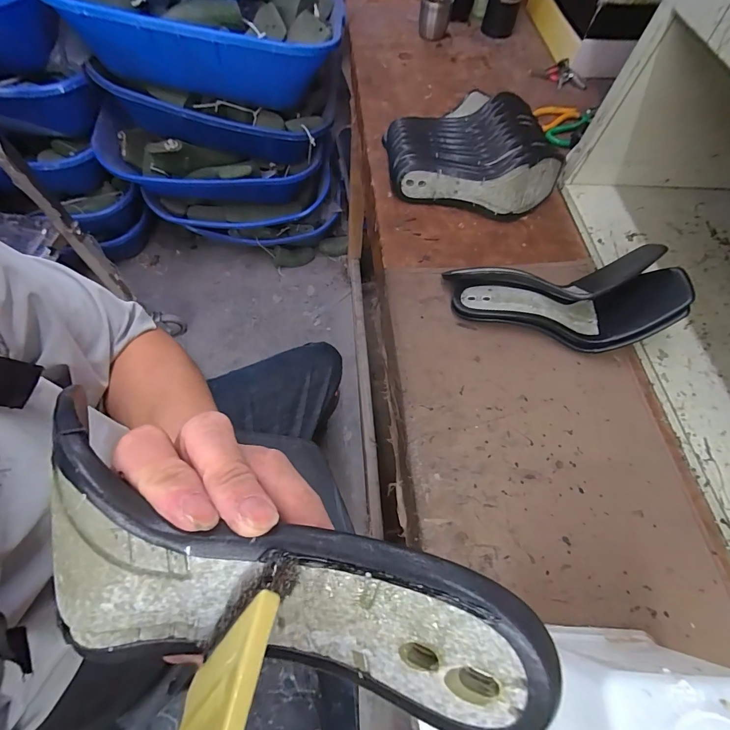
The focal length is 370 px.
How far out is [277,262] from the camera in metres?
1.337

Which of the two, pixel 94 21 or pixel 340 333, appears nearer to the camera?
pixel 94 21

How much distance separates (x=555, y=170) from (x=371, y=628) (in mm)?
605

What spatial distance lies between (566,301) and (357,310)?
0.738 metres

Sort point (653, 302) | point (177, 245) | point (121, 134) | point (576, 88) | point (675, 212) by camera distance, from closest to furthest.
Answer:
point (653, 302) < point (675, 212) < point (576, 88) < point (121, 134) < point (177, 245)

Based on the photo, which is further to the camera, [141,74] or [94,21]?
[141,74]

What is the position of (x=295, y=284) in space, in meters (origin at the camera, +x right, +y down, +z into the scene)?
(-0.249, -0.289, 1.315)

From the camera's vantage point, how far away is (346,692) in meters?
0.530

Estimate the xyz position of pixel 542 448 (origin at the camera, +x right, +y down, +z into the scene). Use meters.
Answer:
(0.190, 0.089, 0.393)

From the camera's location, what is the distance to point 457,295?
0.459 metres

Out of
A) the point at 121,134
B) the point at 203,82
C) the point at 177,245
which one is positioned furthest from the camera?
the point at 177,245

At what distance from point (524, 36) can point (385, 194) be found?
0.619m

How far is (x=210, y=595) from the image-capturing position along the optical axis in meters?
0.129

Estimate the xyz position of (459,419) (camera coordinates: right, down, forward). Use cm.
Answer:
(10.3, 6.0, 39.9)

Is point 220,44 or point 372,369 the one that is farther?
point 372,369

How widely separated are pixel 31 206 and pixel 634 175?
1.072 meters

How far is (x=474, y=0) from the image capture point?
2.543ft

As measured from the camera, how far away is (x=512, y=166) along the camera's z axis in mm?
493

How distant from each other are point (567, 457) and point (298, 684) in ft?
1.400

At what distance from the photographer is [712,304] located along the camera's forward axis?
18.90 inches

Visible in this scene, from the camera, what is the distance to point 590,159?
0.525 m

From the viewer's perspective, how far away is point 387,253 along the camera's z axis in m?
0.506

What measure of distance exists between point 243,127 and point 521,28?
2.181ft
